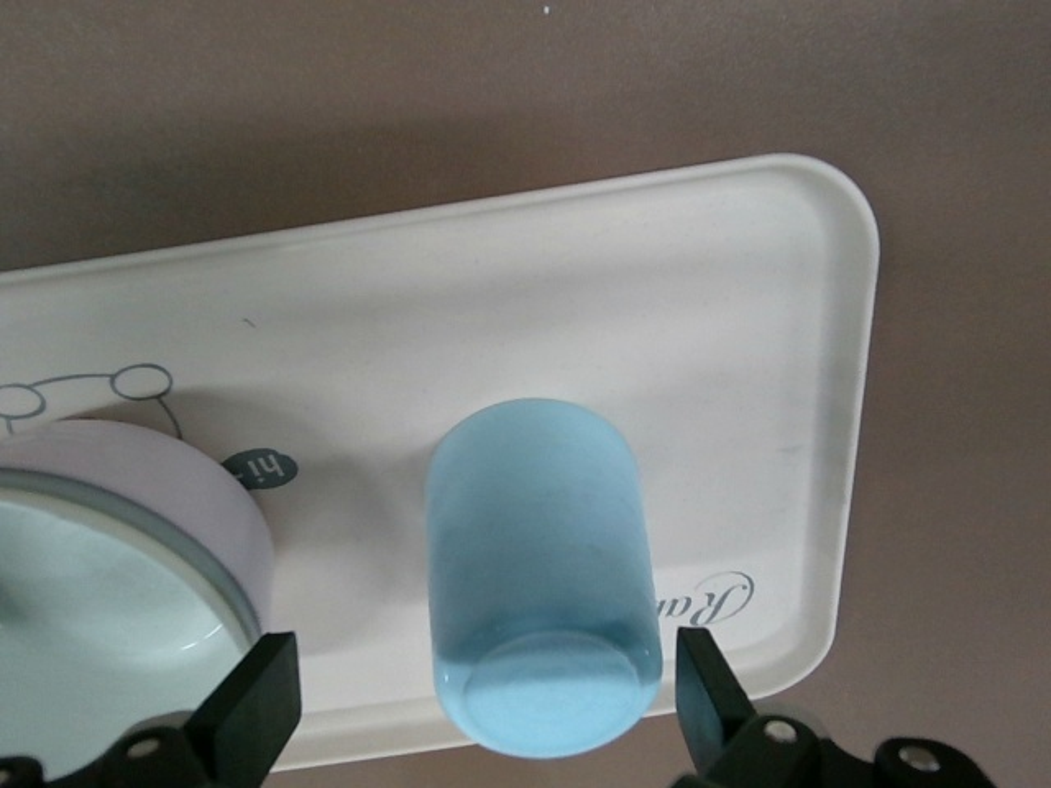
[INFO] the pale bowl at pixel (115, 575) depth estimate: 0.211 meters
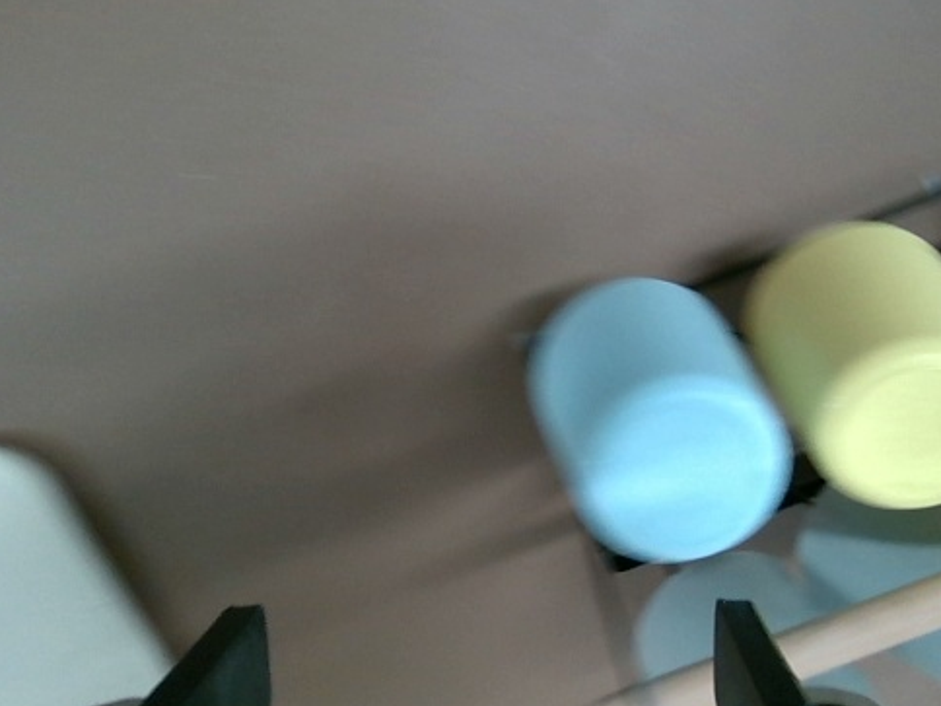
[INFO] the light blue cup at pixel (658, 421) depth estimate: 0.224 meters
